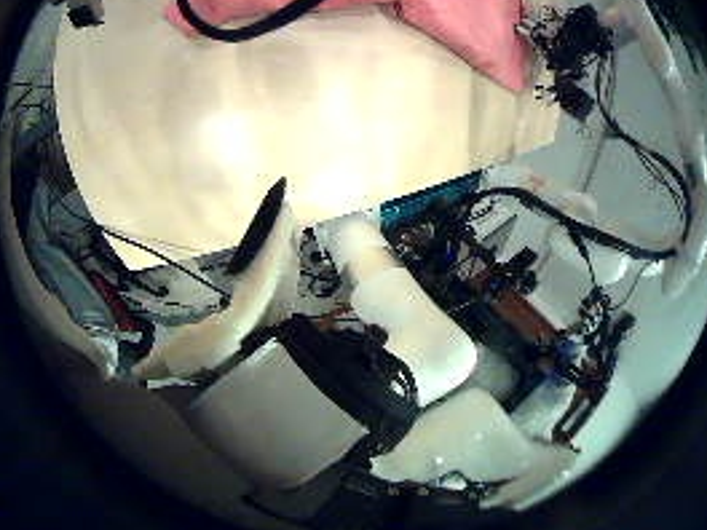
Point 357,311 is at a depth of 11.3 inches.
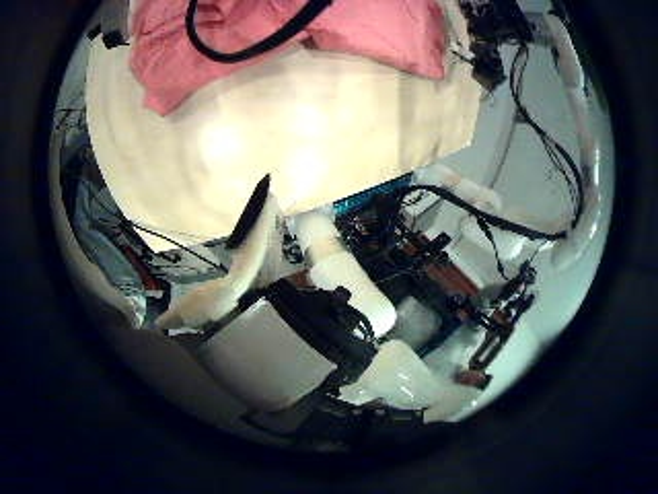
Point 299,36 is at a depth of 6.4 inches.
